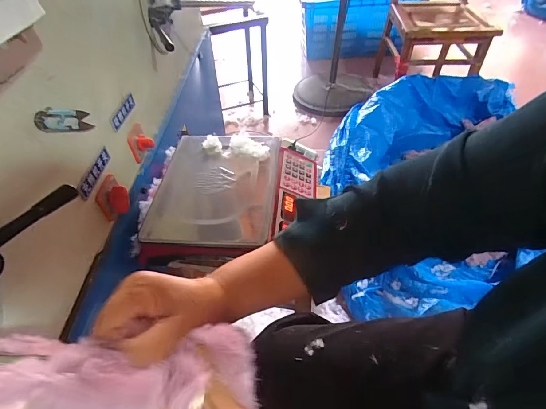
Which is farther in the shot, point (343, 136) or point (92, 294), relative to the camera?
point (343, 136)

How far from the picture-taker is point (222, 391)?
9.54 inches

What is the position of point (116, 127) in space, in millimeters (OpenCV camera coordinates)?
(-274, -135, 593)

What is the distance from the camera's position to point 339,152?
1269 millimetres

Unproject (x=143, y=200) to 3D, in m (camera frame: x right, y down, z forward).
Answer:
(-0.249, -0.007, 0.648)

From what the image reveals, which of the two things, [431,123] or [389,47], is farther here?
[389,47]

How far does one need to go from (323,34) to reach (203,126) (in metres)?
0.994

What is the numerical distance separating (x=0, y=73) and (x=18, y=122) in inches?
2.14

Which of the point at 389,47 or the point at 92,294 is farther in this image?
the point at 389,47

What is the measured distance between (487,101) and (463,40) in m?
0.295

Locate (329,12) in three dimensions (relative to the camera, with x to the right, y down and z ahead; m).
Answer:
(0.327, -1.106, 1.940)

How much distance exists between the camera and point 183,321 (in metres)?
0.257

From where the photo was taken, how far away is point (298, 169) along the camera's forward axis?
74.5 cm

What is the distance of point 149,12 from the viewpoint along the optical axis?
2.284ft

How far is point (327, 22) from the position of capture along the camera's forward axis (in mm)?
1975

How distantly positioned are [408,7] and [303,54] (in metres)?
0.768

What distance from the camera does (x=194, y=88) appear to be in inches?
56.92

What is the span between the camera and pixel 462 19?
5.035ft

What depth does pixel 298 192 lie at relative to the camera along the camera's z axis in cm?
69.6

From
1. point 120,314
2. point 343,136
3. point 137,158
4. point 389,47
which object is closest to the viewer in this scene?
point 120,314

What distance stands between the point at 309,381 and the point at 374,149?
1.046 m

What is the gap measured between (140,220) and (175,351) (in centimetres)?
43.0

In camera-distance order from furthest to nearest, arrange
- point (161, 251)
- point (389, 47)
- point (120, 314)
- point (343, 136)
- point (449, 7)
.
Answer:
point (389, 47) > point (449, 7) > point (343, 136) > point (161, 251) > point (120, 314)
